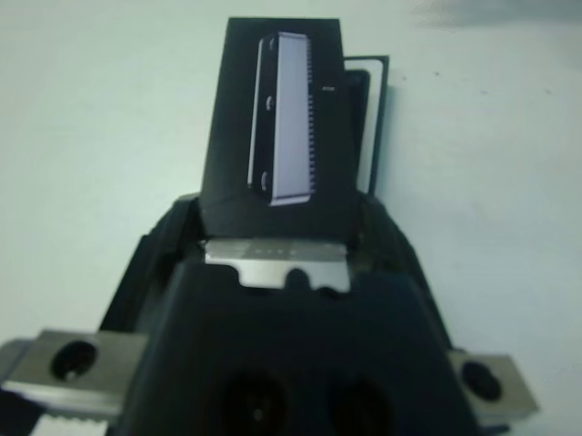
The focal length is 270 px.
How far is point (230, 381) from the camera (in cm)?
4.0
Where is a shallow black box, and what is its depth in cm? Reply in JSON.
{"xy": [279, 170], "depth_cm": 9.9}
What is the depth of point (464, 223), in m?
0.14
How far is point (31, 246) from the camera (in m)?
0.21
